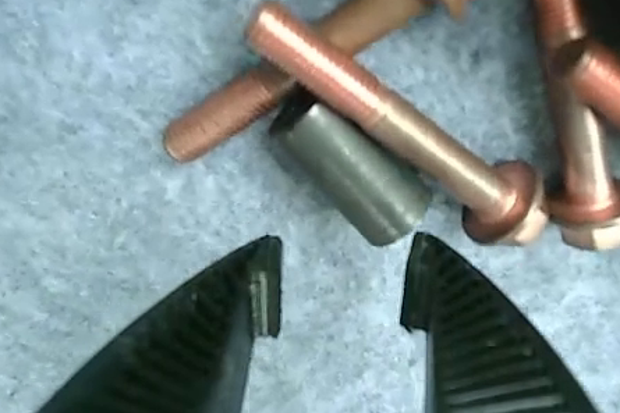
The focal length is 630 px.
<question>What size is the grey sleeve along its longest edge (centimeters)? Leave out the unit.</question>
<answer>3.7</answer>
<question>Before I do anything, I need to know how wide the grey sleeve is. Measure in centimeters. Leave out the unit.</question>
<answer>1.4</answer>
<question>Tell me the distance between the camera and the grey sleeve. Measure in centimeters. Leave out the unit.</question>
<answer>12.3</answer>
